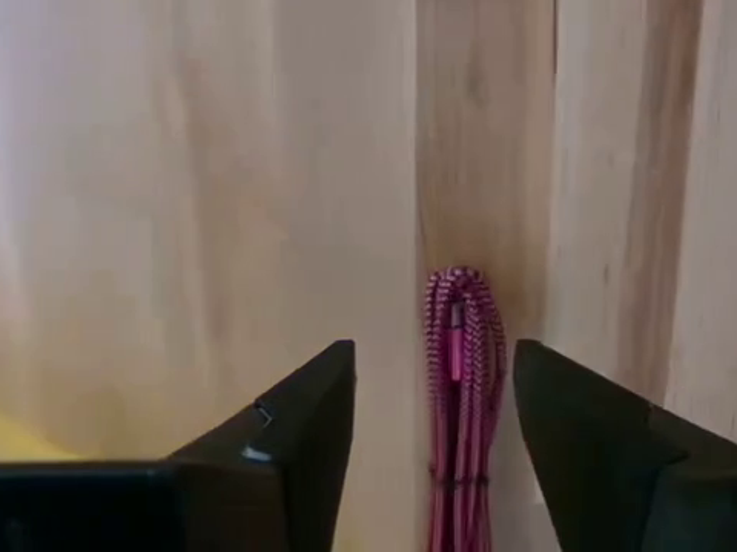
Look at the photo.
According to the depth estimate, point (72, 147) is 173 mm from the camera.
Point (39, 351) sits 185 mm from the camera.
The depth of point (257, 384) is 182 mm.
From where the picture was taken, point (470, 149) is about 165 mm away.
